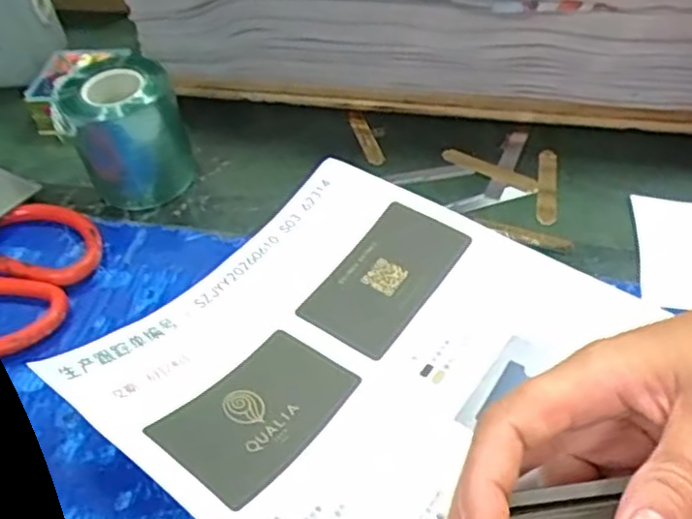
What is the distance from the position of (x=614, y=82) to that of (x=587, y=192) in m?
0.068

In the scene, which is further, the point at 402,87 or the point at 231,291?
the point at 402,87

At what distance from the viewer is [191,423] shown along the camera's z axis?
29.7cm

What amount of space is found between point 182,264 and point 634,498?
250 mm

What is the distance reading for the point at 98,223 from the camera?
40.4cm

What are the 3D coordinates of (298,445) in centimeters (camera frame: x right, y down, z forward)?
(-2.0, 7.8, 30.0)

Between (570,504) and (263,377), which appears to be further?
(263,377)

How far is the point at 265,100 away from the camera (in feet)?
1.530

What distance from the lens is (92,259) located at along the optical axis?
378mm

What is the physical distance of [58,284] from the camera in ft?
1.207

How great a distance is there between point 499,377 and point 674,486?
0.106 meters

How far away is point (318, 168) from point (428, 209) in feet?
0.225

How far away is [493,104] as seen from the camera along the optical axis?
43.4cm

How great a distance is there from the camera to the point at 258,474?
0.283 meters

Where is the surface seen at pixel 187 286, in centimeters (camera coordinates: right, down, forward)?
(-8.2, 1.4, 36.9)

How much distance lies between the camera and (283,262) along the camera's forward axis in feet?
1.236

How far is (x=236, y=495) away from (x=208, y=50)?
0.291m

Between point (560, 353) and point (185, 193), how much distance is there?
22.9cm

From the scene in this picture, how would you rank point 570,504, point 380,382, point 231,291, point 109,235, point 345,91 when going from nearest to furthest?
point 570,504 → point 380,382 → point 231,291 → point 109,235 → point 345,91

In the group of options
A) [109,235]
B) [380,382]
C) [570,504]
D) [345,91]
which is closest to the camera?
[570,504]

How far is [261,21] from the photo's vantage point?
0.430 meters

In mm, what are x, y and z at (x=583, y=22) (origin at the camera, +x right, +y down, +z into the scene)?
(129, -129, 389)
